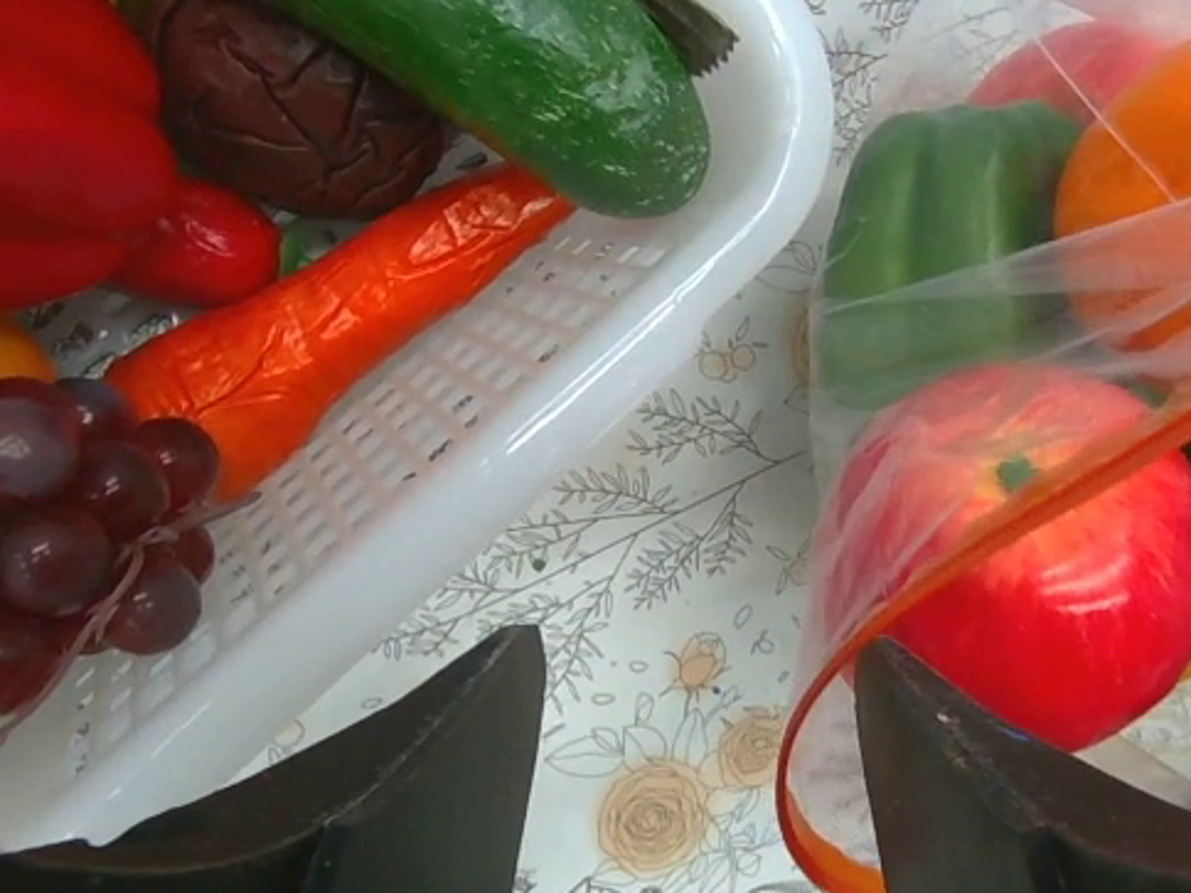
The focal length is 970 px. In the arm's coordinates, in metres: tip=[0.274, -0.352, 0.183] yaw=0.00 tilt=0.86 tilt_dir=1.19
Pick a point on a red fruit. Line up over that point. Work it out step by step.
Red fruit: pixel (1076, 628)
Going straight down, the gripper lands at: (499, 551)
Gap right in the image: about 0.067 m
Gap up in the image: about 0.002 m
Image right, in the arm's axes = (cos(yaw), sin(yaw)) = (cos(0.00), sin(0.00)) = (1.000, 0.000)
Image up, in the arm's axes = (-sin(yaw), cos(yaw)) = (0.000, 1.000)
Move = gap right * image right + gap up * image up = 0.067 * (1.000, 0.000) + 0.002 * (0.000, 1.000) = (0.067, 0.002) m
Goal = tip + move = (0.274, -0.352) + (0.067, 0.002) = (0.341, -0.350) m
Distance to move = sqrt(0.067^2 + 0.002^2) = 0.067 m
Lined up before the move (within 0.02 m)? 0.067 >= 0.02, so no
